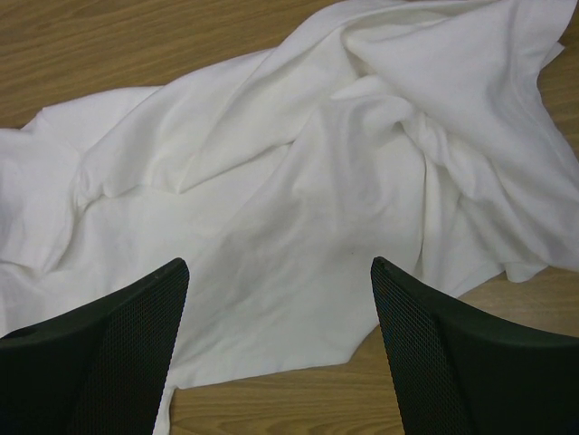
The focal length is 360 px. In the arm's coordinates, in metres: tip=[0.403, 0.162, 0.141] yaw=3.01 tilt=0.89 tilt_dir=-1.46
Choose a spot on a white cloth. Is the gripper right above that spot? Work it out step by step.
White cloth: pixel (393, 133)
Spot straight below the gripper: (330, 242)
Offset right in the picture: about 0.045 m
Offset up in the picture: about 0.079 m
Picture right, in the arm's axes = (cos(yaw), sin(yaw)) = (cos(3.01), sin(3.01)) = (-0.991, 0.131)
Picture up, in the arm's axes = (-sin(yaw), cos(yaw)) = (-0.131, -0.991)
Move = offset right * picture right + offset up * picture up = 0.045 * (-0.991, 0.131) + 0.079 * (-0.131, -0.991) = (-0.055, -0.072) m
Target = tip + move = (0.403, 0.162) + (-0.055, -0.072) = (0.348, 0.090) m
Length of the move = sqrt((-0.055)^2 + (-0.072)^2) = 0.091 m
Lined up (within 0.02 m)? 0.091 >= 0.02, so no
